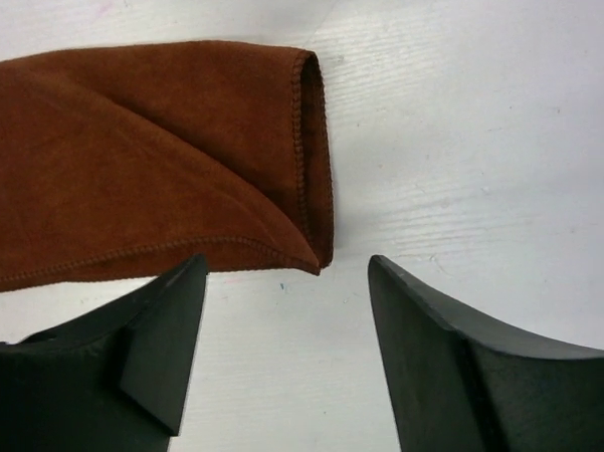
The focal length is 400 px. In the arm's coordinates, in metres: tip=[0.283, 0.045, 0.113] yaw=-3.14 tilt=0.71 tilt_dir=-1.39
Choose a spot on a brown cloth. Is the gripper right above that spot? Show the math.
Brown cloth: at (120, 161)
Where the gripper would land: (312, 218)
Error right in the image ≈ -0.124 m
Error up in the image ≈ 0.035 m
Image right, in the arm's axes = (cos(yaw), sin(yaw)) = (cos(-3.14), sin(-3.14)) = (-1.000, -0.002)
Image up, in the arm's axes = (-sin(yaw), cos(yaw)) = (0.002, -1.000)
Move = error right * image right + error up * image up = -0.124 * (-1.000, -0.002) + 0.035 * (0.002, -1.000) = (0.124, -0.035) m
New position = tip + move = (0.283, 0.045) + (0.124, -0.035) = (0.407, 0.010) m
Length of the move = sqrt(0.124^2 + (-0.035)^2) = 0.129 m
Lined up (within 0.02 m)? 0.129 >= 0.02, so no
